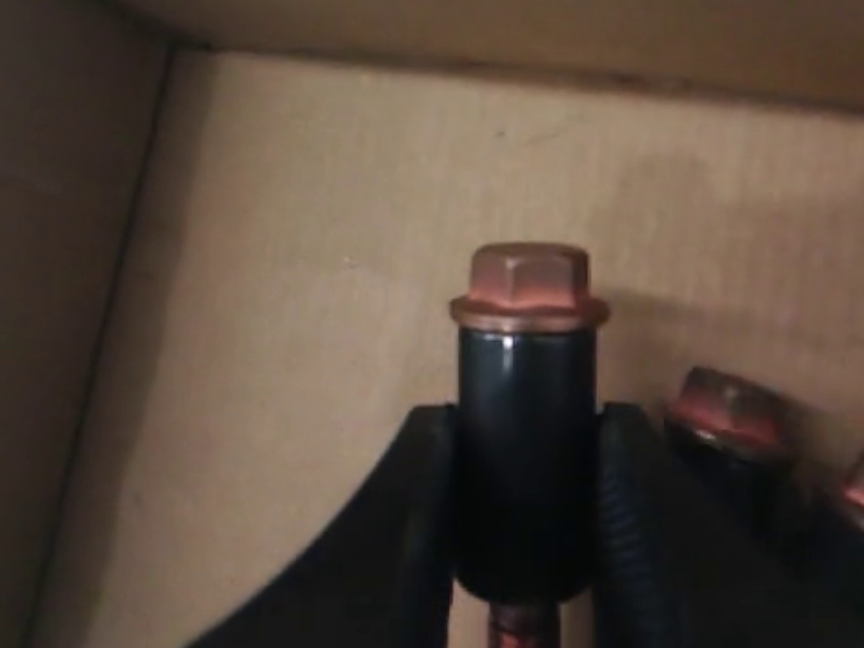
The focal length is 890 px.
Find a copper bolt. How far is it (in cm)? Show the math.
Pixel: (528, 286)
Opposite edges: (530, 242), (530, 332)
Span in pixels = 332 − 242 = 90 px
Real span ≈ 1.1 cm
Depth = focal length × real span ÷ span in pixels = 890 × 1.1 ÷ 90 = 10.9 cm
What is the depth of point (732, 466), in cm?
12.6
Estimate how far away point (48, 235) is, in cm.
15.1
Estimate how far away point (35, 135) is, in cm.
14.6
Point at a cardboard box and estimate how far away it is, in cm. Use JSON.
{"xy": [241, 122], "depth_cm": 16.7}
